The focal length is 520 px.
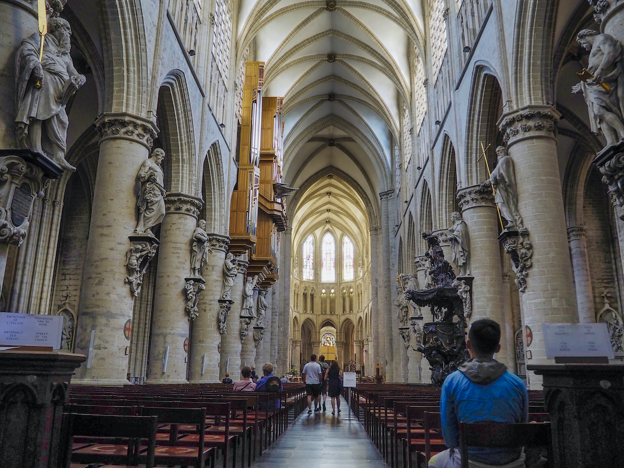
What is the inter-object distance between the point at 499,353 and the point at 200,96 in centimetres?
1088

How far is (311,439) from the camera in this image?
8492 millimetres

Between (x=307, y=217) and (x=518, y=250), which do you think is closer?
(x=518, y=250)

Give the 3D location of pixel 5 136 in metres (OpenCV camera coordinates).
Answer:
(-3.47, -1.11, 5.91)

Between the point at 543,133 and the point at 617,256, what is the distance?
31.9 ft

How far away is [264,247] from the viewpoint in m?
22.7

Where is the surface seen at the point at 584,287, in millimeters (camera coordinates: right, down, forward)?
(8683, 1717, 16625)

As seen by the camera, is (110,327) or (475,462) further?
(110,327)

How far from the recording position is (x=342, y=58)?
91.1 ft

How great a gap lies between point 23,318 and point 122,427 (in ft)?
3.66

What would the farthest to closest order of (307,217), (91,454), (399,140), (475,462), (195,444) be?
(307,217) > (399,140) > (195,444) > (91,454) > (475,462)

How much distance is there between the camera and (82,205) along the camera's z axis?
1850 centimetres

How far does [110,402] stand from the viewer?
4.89 metres

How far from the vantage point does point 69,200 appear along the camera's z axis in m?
18.6

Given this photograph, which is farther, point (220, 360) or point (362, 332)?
point (362, 332)

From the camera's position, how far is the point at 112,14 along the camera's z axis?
10.3 m

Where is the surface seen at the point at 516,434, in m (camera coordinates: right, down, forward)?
(1.04, 1.02, 2.64)

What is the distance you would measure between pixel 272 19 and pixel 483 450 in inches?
899

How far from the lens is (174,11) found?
43.4ft

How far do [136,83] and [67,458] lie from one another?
8917 mm

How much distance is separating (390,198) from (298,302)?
24.8 meters

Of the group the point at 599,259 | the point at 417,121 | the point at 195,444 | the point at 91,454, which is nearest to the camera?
the point at 91,454

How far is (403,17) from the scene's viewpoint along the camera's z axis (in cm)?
2169
